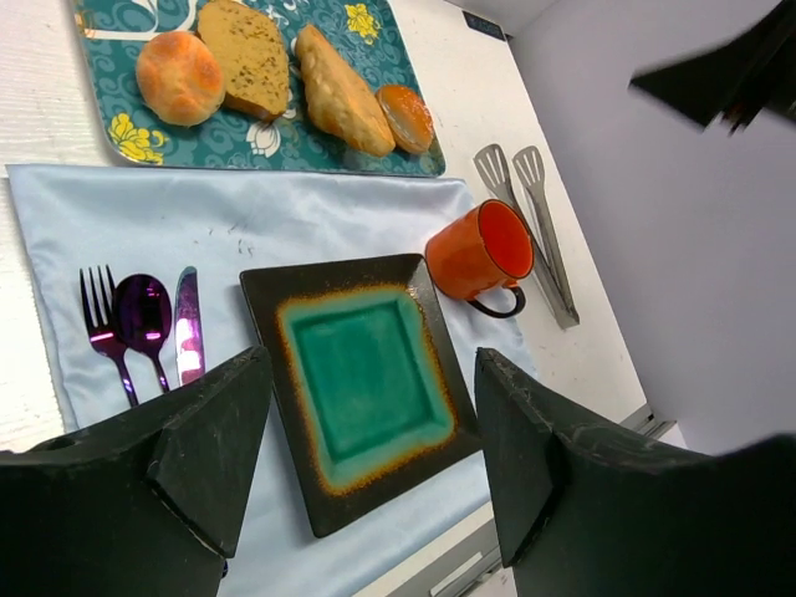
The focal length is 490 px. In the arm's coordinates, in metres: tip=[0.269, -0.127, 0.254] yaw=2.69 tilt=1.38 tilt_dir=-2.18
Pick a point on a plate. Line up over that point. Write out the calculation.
Plate: pixel (374, 403)
Going straight down, the gripper lands at: (152, 450)
Gap right in the picture ≈ 0.175 m
Gap up in the picture ≈ 0.057 m
Picture right, in the arm's axes = (cos(yaw), sin(yaw)) = (cos(2.69), sin(2.69)) = (-0.900, 0.436)
Picture up, in the arm's axes = (-sin(yaw), cos(yaw)) = (-0.436, -0.900)
Move = gap right × picture right + gap up × picture up = 0.175 × (-0.900, 0.436) + 0.057 × (-0.436, -0.900) = (-0.182, 0.025) m
Target = tip + move = (0.269, -0.127) + (-0.182, 0.025) = (0.087, -0.102) m
Length of the move = √((-0.182)² + 0.025²) = 0.184 m
Already lined up (within 0.02 m)? 0.184 ≥ 0.02, so no
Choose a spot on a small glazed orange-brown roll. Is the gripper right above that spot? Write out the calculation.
Small glazed orange-brown roll: pixel (178, 74)
Going straight down, the gripper lands at: (152, 450)
Gap right in the picture ≈ -0.050 m (as if seen from straight overhead; perspective puts the point's pixel right of the landing spot)
Gap up in the picture ≈ 0.265 m
Picture right, in the arm's axes = (cos(yaw), sin(yaw)) = (cos(2.69), sin(2.69)) = (-0.900, 0.436)
Picture up, in the arm's axes = (-sin(yaw), cos(yaw)) = (-0.436, -0.900)
Move = gap right × picture right + gap up × picture up = -0.050 × (-0.900, 0.436) + 0.265 × (-0.436, -0.900) = (-0.071, -0.260) m
Target = tip + move = (0.269, -0.127) + (-0.071, -0.260) = (0.198, -0.387) m
Length of the move = √((-0.071)² + (-0.260)²) = 0.270 m
Lined up (within 0.02 m)? 0.270 ≥ 0.02, so no
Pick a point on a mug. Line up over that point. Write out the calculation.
Mug: pixel (481, 254)
Going straight down, the gripper lands at: (152, 450)
Gap right in the picture ≈ 0.247 m
Gap up in the picture ≈ 0.203 m
Picture right, in the arm's axes = (cos(yaw), sin(yaw)) = (cos(2.69), sin(2.69)) = (-0.900, 0.436)
Picture up, in the arm's axes = (-sin(yaw), cos(yaw)) = (-0.436, -0.900)
Move = gap right × picture right + gap up × picture up = 0.247 × (-0.900, 0.436) + 0.203 × (-0.436, -0.900) = (-0.311, -0.075) m
Target = tip + move = (0.269, -0.127) + (-0.311, -0.075) = (-0.042, -0.202) m
Length of the move = √((-0.311)² + (-0.075)²) = 0.320 m
Already lined up (within 0.02 m)? 0.320 ≥ 0.02, so no
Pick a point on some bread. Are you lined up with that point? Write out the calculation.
Bread: pixel (343, 106)
Going straight down, the gripper lands at: (152, 450)
Gap right in the picture ≈ 0.089 m
Gap up in the picture ≈ 0.312 m
Picture right, in the arm's axes = (cos(yaw), sin(yaw)) = (cos(2.69), sin(2.69)) = (-0.900, 0.436)
Picture up, in the arm's axes = (-sin(yaw), cos(yaw)) = (-0.436, -0.900)
Move = gap right × picture right + gap up × picture up = 0.089 × (-0.900, 0.436) + 0.312 × (-0.436, -0.900) = (-0.216, -0.242) m
Target = tip + move = (0.269, -0.127) + (-0.216, -0.242) = (0.053, -0.369) m
Length of the move = √((-0.216)² + (-0.242)²) = 0.324 m
Lined up (within 0.02 m)? 0.324 ≥ 0.02, so no
